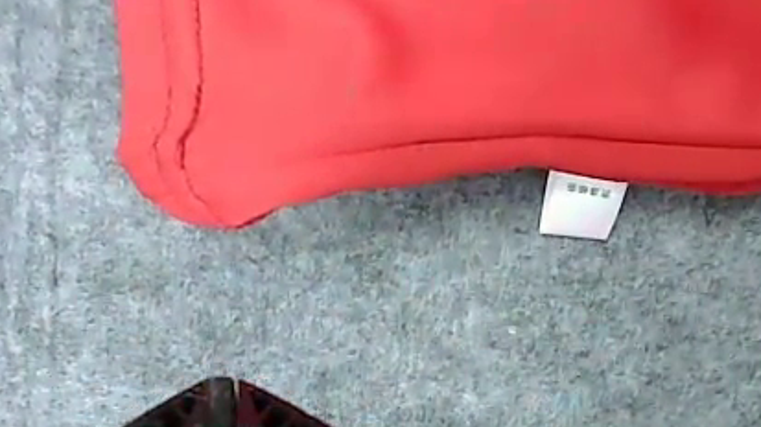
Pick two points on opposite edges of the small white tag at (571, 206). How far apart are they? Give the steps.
Real size ≈ 1.7 cm
Edges: (542, 201), (618, 215)
Size in the image = √((618 - 542)² + (215 - 201)²) = 77 px
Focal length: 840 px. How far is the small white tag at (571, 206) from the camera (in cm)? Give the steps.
Distance = focal length · real size / size in the image = 840 · 1.7 / 77 = 18.5 cm
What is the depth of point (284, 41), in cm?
15.6
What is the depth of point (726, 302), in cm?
18.6
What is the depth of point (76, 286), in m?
0.188
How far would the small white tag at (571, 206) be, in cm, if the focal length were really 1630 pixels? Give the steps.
Distance = focal length · real size / size in the image = 1630 · 1.7 / 77 = 36.0 cm
